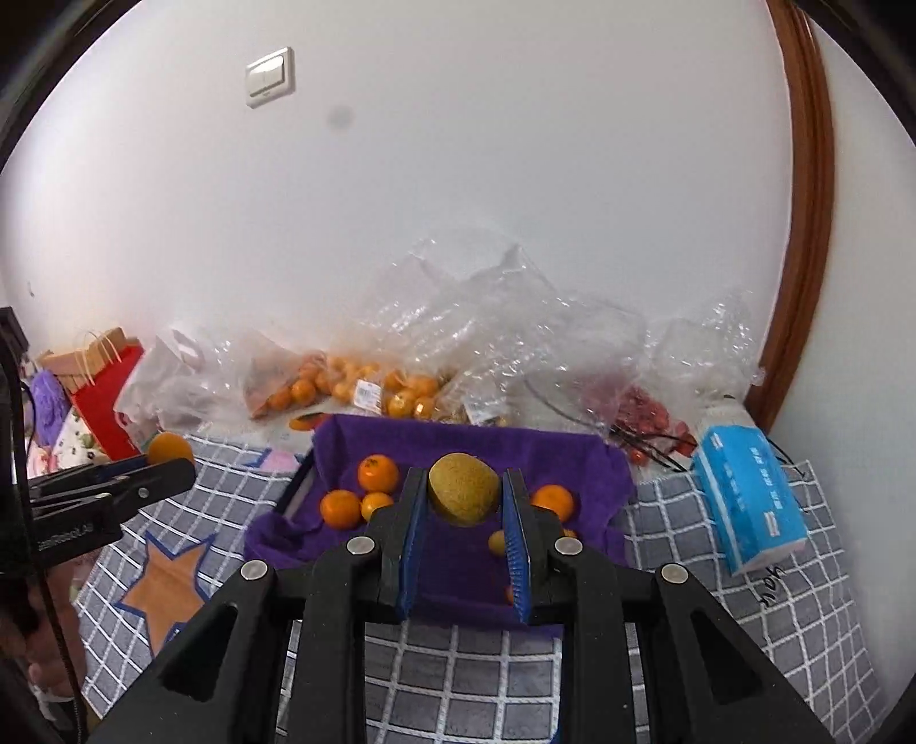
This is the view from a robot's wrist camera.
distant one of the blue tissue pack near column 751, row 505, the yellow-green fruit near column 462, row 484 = blue tissue pack
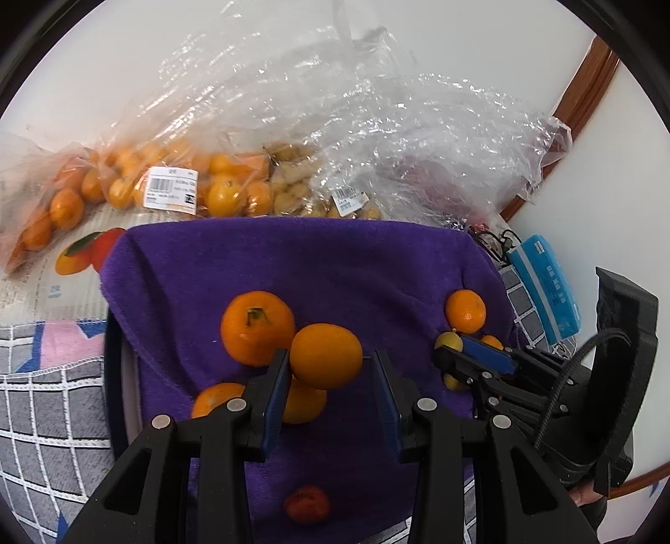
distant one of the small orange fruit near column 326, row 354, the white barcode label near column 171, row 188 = white barcode label
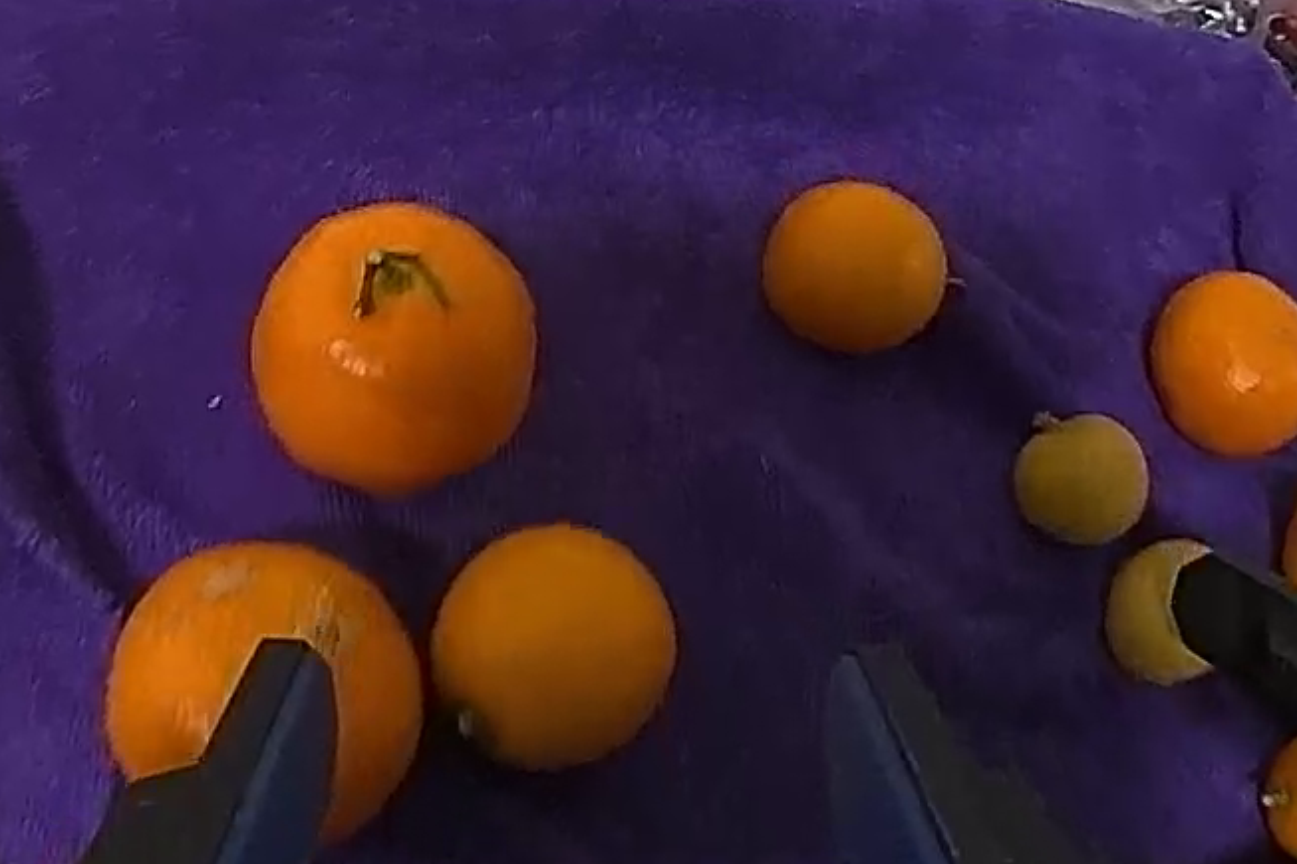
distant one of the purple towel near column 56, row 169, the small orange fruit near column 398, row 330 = purple towel
